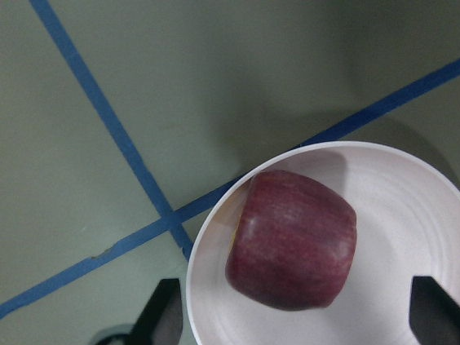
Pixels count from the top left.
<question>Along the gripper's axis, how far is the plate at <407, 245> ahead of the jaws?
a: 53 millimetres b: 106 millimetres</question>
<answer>b</answer>
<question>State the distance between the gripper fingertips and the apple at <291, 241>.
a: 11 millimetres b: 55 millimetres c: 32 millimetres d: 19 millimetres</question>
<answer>c</answer>
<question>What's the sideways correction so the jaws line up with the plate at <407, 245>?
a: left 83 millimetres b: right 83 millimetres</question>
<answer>b</answer>
